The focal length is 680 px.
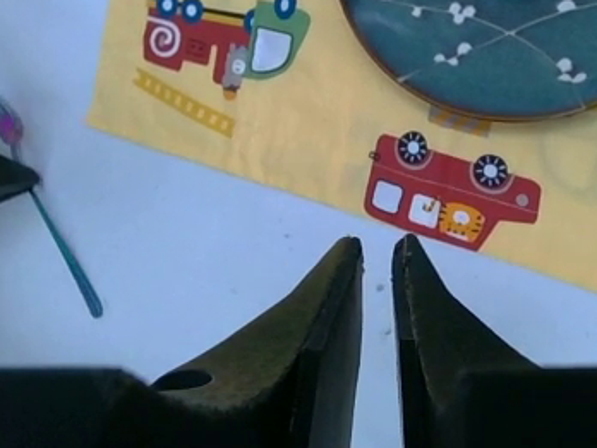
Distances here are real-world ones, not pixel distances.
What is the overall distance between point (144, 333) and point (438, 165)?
25.2cm

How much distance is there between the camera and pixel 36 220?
557 mm

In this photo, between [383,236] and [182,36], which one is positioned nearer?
[383,236]

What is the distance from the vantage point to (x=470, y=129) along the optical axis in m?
0.364

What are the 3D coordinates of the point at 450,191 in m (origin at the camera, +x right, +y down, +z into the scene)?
(0.086, -0.018, 0.375)

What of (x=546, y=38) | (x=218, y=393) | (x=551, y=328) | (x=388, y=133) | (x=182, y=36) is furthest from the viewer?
(x=182, y=36)

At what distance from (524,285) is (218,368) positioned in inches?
12.06

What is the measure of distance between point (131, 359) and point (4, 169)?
0.537ft

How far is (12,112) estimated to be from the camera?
56.0 centimetres

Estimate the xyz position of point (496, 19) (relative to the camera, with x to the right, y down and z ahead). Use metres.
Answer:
(0.104, -0.108, 0.341)

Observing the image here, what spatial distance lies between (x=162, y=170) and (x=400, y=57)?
0.203 metres

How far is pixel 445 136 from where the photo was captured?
14.68 inches

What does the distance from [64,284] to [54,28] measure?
19.3 cm

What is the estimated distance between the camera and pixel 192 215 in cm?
47.5

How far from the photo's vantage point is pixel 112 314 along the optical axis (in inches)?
20.60

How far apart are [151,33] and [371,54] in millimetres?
187

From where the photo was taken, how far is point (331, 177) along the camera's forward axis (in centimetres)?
41.4

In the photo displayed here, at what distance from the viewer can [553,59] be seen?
1.054ft

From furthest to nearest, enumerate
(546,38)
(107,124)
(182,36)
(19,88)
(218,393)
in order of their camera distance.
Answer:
(19,88) > (107,124) > (182,36) > (546,38) > (218,393)

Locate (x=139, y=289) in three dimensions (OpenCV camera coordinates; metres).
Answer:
(-0.110, 0.045, 0.507)

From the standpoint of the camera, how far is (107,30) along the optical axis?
0.500 metres

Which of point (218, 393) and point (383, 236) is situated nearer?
point (218, 393)

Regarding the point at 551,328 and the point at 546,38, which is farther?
the point at 551,328
